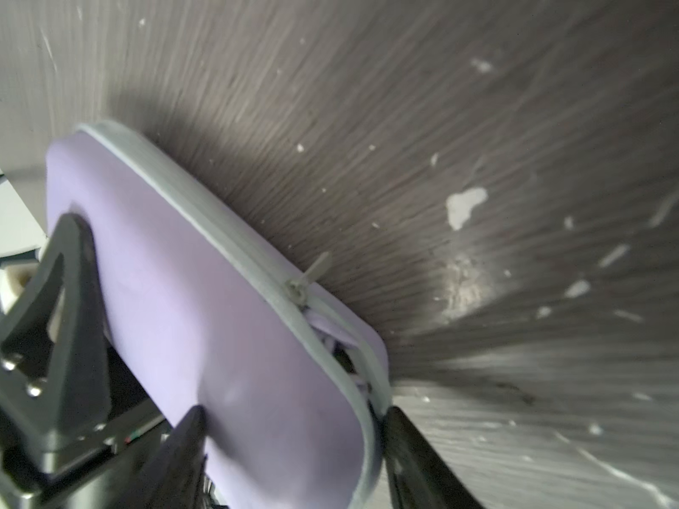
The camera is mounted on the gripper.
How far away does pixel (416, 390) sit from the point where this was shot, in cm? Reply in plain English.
The scene depth at pixel (416, 390) is 10.5cm.
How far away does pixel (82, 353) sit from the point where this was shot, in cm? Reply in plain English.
The scene depth at pixel (82, 353) is 10.0cm.
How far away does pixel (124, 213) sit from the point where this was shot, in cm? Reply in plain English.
The scene depth at pixel (124, 213) is 9.0cm.
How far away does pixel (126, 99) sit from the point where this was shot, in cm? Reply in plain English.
The scene depth at pixel (126, 99) is 12.2cm.
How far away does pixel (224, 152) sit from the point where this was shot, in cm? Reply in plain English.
The scene depth at pixel (224, 152) is 10.3cm.
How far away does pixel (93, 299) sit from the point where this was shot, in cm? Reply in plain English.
The scene depth at pixel (93, 299) is 10.2cm.
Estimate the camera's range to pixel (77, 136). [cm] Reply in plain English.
In this image, the depth of pixel (77, 136) is roughly 10.1cm.
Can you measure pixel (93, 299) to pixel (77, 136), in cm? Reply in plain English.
The distance from pixel (93, 299) to pixel (77, 136) is 6.1cm.
